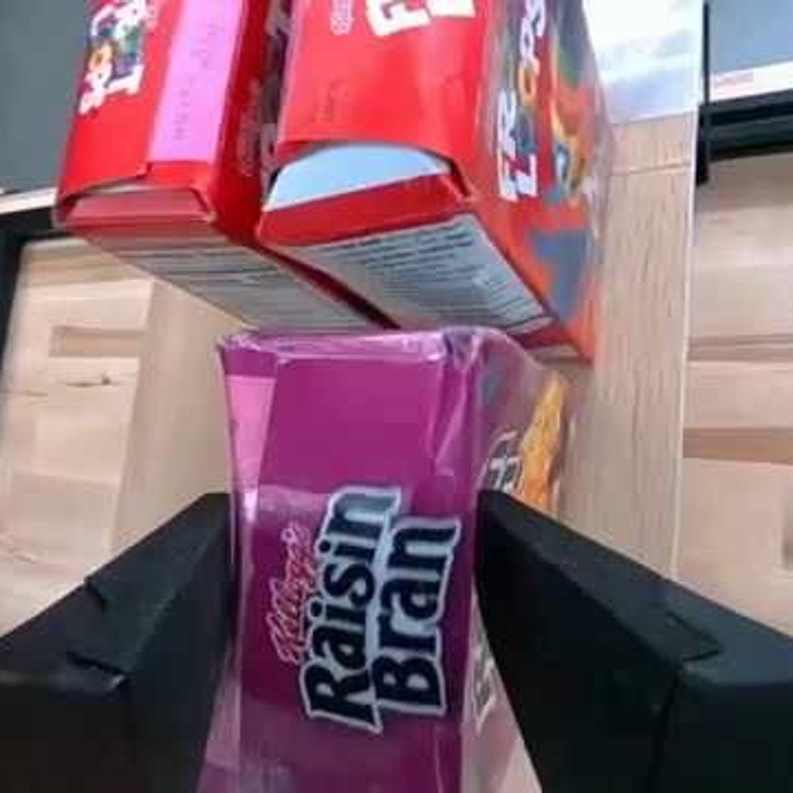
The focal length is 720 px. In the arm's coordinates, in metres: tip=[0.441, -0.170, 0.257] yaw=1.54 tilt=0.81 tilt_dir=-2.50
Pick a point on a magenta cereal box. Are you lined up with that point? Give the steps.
Magenta cereal box: at (371, 584)
Going straight down, the gripper lands at: (360, 517)
Offset right in the picture ≈ 0.010 m
Offset up in the picture ≈ -0.010 m
Picture right, in the arm's axes = (cos(yaw), sin(yaw)) = (cos(1.54), sin(1.54)) = (0.031, 1.000)
Picture up, in the arm's axes = (-sin(yaw), cos(yaw)) = (-1.000, 0.031)
Move = offset right · picture right + offset up · picture up = 0.010 · (0.031, 1.000) + (-0.010) · (-1.000, 0.031) = (0.010, 0.010) m
Target = tip + move = (0.441, -0.170) + (0.010, 0.010) = (0.451, -0.160) m
Distance to move = √(0.010² + 0.010²) = 0.014 m
Lined up (within 0.02 m)? 0.014 < 0.02, so yes
